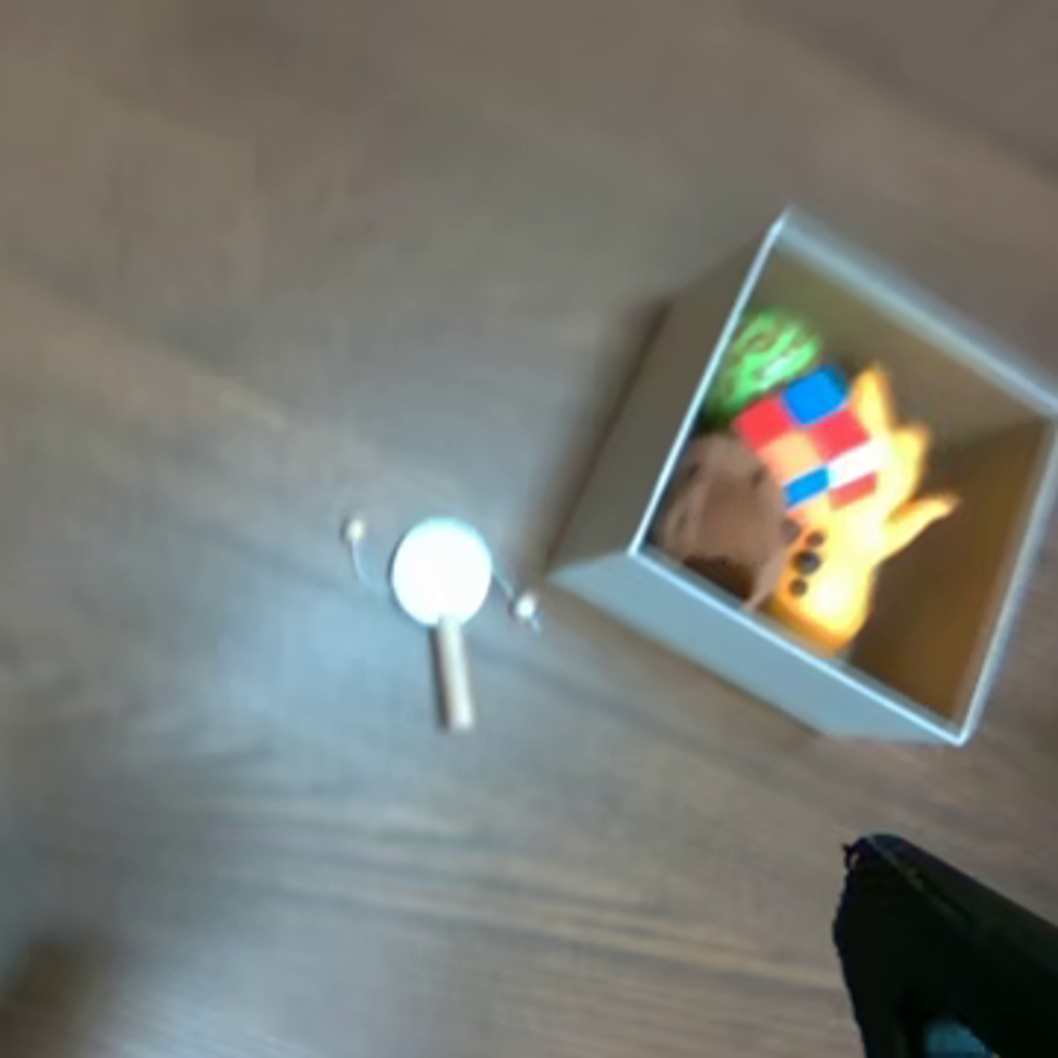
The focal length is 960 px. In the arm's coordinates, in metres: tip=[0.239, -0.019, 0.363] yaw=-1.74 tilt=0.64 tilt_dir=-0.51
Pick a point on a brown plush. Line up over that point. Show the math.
Brown plush: pixel (721, 530)
Going straight down, the gripper lands at: (216, 709)
Error right in the picture ≈ 0.208 m
Error up in the picture ≈ 0.080 m
Picture right, in the arm's axes = (cos(yaw), sin(yaw)) = (cos(-1.74), sin(-1.74)) = (-0.168, -0.986)
Picture up, in the arm's axes = (-sin(yaw), cos(yaw)) = (0.986, -0.168)
Move = error right × picture right + error up × picture up = 0.208 × (-0.168, -0.986) + 0.080 × (0.986, -0.168) = (0.044, -0.219) m
Target = tip + move = (0.239, -0.019) + (0.044, -0.219) = (0.283, -0.238) m
Length of the move = √(0.044² + (-0.219)²) = 0.223 m
Already lined up (within 0.02 m)? 0.223 ≥ 0.02, so no
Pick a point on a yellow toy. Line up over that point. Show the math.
Yellow toy: pixel (859, 530)
Going straight down, the gripper lands at: (216, 709)
Error right in the picture ≈ 0.310 m
Error up in the picture ≈ 0.090 m
Picture right, in the arm's axes = (cos(yaw), sin(yaw)) = (cos(-1.74), sin(-1.74)) = (-0.168, -0.986)
Picture up, in the arm's axes = (-sin(yaw), cos(yaw)) = (0.986, -0.168)
Move = error right × picture right + error up × picture up = 0.310 × (-0.168, -0.986) + 0.090 × (0.986, -0.168) = (0.037, -0.321) m
Target = tip + move = (0.239, -0.019) + (0.037, -0.321) = (0.276, -0.340) m
Length of the move = √(0.037² + (-0.321)²) = 0.323 m
Already lined up (within 0.02 m)? 0.323 ≥ 0.02, so no
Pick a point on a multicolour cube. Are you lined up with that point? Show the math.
Multicolour cube: pixel (800, 427)
Going straight down, the gripper lands at: (216, 709)
Error right in the picture ≈ 0.269 m
Error up in the picture ≈ 0.136 m
Picture right, in the arm's axes = (cos(yaw), sin(yaw)) = (cos(-1.74), sin(-1.74)) = (-0.168, -0.986)
Picture up, in the arm's axes = (-sin(yaw), cos(yaw)) = (0.986, -0.168)
Move = error right × picture right + error up × picture up = 0.269 × (-0.168, -0.986) + 0.136 × (0.986, -0.168) = (0.089, -0.288) m
Target = tip + move = (0.239, -0.019) + (0.089, -0.288) = (0.328, -0.307) m
Length of the move = √(0.089² + (-0.288)²) = 0.301 m
Lined up (within 0.02 m)? 0.301 ≥ 0.02, so no
